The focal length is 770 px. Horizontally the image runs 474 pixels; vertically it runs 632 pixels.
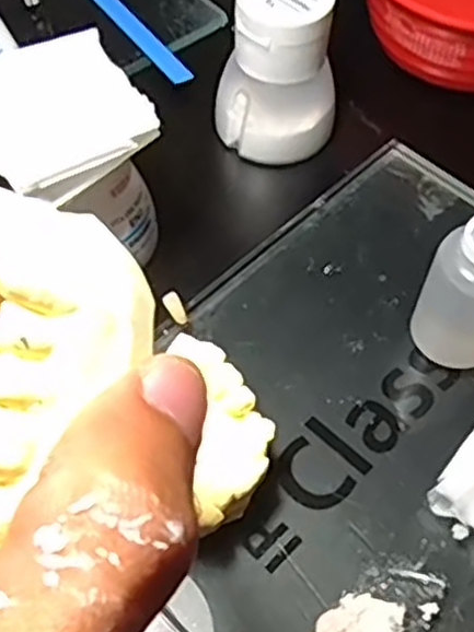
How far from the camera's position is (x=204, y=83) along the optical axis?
13.80 inches

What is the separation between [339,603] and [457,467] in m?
0.05

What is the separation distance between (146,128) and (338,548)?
0.467 ft

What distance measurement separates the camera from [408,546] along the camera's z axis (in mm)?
231

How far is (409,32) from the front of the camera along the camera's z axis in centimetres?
32.8

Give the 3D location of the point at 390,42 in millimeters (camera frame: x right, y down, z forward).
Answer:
(66, -117, 341)

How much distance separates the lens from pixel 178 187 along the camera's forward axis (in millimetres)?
355

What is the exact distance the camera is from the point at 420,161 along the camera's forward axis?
1.062 feet

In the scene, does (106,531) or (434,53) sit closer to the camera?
(106,531)

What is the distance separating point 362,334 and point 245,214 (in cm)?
10.4

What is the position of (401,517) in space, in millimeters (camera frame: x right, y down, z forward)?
(51, 63, 238)

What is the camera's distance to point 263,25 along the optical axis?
289 mm

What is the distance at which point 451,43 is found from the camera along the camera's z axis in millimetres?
319

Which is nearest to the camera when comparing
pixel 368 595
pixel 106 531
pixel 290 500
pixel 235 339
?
pixel 106 531

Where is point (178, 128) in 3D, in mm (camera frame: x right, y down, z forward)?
(-26, -84, 353)

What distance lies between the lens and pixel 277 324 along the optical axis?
0.913 ft

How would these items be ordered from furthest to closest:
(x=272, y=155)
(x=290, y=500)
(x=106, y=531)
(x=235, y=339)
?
(x=272, y=155)
(x=235, y=339)
(x=290, y=500)
(x=106, y=531)

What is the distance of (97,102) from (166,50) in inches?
4.56

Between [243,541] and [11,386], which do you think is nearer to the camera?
[11,386]

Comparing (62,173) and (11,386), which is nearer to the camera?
(11,386)

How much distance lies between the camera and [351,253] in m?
0.30

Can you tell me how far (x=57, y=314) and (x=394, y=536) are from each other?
163 mm

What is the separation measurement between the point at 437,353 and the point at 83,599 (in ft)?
0.67
